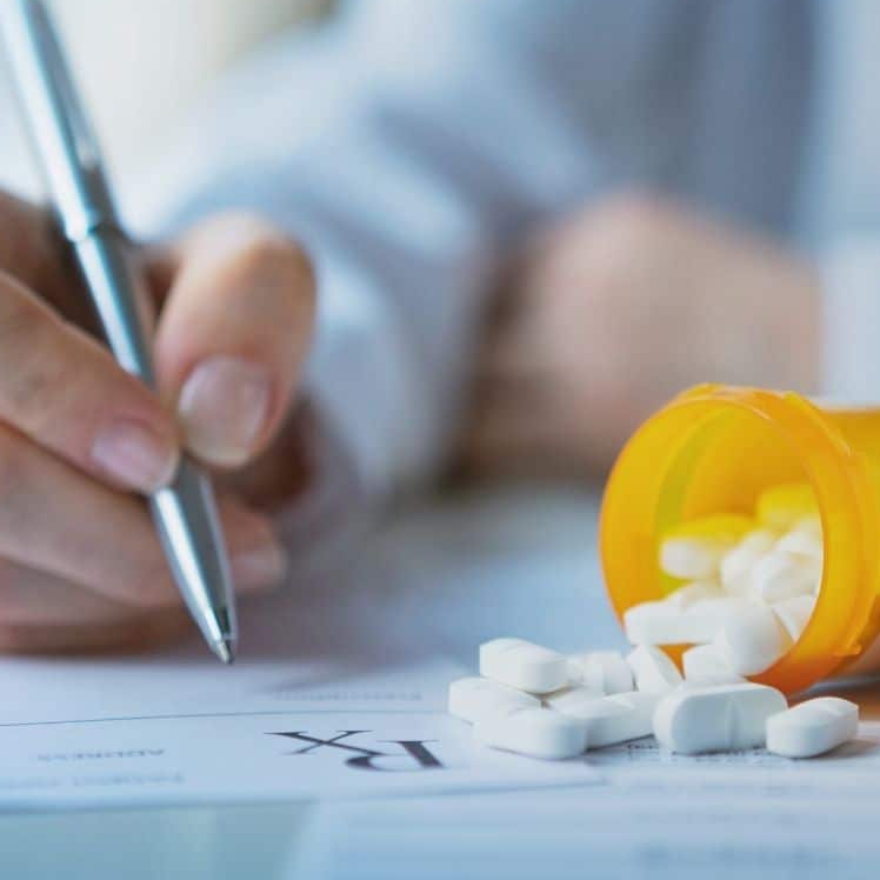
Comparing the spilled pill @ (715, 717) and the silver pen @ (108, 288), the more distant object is the silver pen.
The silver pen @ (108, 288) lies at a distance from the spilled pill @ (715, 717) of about 0.122 m.
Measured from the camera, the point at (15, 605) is 0.372 m away.
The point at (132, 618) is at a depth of 0.381 m.
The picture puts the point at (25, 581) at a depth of 0.372 m.
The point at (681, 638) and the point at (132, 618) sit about 0.091 m from each other.
